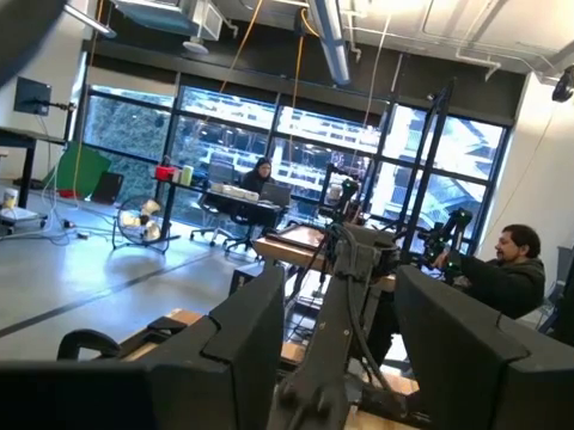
The surface at x=169, y=247 has a depth from the camera of 4.41 meters.
The surface at x=549, y=219 has a depth from the camera of 3.87 meters.
The surface at x=162, y=47 has a depth from the camera of 4.99 meters.
The surface at x=189, y=114 has a depth from the camera of 5.03 meters.
